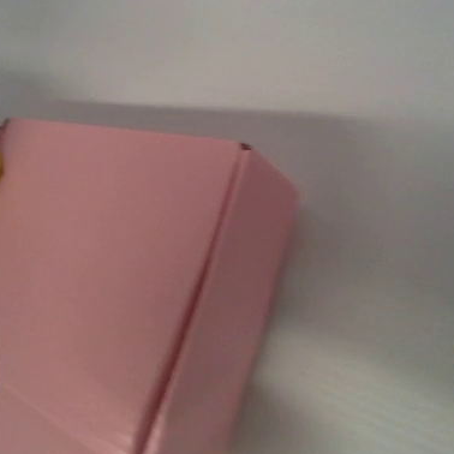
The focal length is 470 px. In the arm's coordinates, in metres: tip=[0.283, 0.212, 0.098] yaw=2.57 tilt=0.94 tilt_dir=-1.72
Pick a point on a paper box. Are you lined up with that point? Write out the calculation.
Paper box: at (103, 280)
Going straight down, the gripper lands at: (344, 348)
Offset right in the picture ≈ -0.067 m
Offset up in the picture ≈ 0.022 m
Picture right, in the arm's axes = (cos(yaw), sin(yaw)) = (cos(2.57), sin(2.57)) = (-0.841, 0.541)
Picture up, in the arm's axes = (-sin(yaw), cos(yaw)) = (-0.541, -0.841)
Move = offset right · picture right + offset up · picture up = -0.067 · (-0.841, 0.541) + 0.022 · (-0.541, -0.841) = (0.044, -0.055) m
Goal = tip + move = (0.283, 0.212) + (0.044, -0.055) = (0.327, 0.157) m
Distance to move = √(0.044² + (-0.055)²) = 0.070 m
Lined up (within 0.02 m)? 0.070 ≥ 0.02, so no
